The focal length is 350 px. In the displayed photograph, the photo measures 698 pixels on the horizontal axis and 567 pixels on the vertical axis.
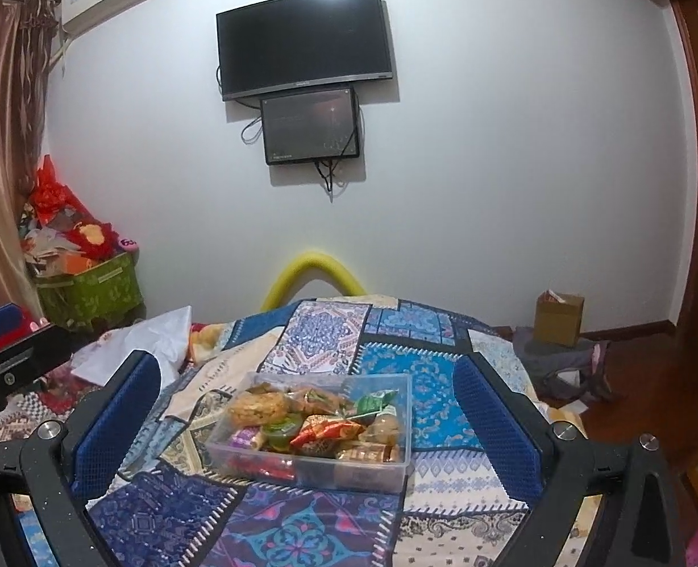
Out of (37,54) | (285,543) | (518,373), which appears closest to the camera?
(285,543)

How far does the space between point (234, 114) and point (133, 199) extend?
0.723 metres

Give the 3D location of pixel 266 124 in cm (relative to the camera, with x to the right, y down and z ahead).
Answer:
(-32.5, -64.3, 129.7)

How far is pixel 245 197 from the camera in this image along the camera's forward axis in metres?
1.499

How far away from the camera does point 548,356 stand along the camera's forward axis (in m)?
1.228

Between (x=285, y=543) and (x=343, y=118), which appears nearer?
(x=285, y=543)

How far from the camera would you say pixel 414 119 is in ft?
4.295

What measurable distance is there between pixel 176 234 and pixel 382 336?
4.372 feet

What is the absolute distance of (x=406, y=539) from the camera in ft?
0.995

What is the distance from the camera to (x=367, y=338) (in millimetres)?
693

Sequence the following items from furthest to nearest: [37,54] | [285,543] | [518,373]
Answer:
[37,54], [518,373], [285,543]

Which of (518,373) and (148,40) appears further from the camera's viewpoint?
(148,40)

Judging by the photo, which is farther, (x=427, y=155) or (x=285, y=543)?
(x=427, y=155)

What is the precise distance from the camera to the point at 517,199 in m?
1.375

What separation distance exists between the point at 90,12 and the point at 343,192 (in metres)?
1.790

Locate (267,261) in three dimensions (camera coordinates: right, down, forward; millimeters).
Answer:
(-376, -101, 1594)

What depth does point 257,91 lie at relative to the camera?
1.253 meters

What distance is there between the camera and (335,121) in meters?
1.274

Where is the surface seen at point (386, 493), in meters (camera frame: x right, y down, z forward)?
(0.054, 0.263, 0.383)

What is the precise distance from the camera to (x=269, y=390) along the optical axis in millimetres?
469

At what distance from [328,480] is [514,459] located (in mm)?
373

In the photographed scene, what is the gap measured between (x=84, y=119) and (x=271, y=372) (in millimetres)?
1887

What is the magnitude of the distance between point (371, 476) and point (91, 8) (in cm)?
231.3
